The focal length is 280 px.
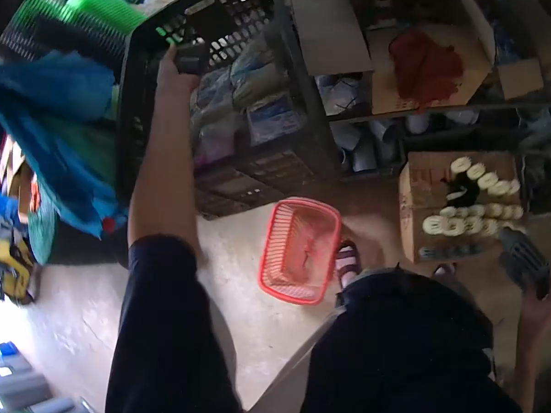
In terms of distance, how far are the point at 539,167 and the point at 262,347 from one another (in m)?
1.66

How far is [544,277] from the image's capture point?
284mm

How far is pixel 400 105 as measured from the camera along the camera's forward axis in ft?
1.72

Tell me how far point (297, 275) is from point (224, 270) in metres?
0.42

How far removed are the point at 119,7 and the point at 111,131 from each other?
1.16 metres

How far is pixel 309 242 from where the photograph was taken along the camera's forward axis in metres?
1.41

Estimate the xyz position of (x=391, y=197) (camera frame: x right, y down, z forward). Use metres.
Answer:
(0.615, -0.046, 1.405)

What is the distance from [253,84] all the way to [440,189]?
0.78 meters

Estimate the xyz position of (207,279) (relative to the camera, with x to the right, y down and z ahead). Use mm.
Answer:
(-396, 418, 1546)

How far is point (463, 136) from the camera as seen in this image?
92.4 cm

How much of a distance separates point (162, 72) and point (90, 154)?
0.18m

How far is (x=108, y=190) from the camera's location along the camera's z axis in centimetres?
41.4

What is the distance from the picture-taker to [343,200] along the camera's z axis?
143.1cm

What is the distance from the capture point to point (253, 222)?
1.54 metres

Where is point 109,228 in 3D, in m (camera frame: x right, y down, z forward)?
(-0.270, 0.037, 0.396)

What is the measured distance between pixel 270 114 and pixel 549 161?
4.094 ft

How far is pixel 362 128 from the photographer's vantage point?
951 mm

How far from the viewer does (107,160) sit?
0.42 metres
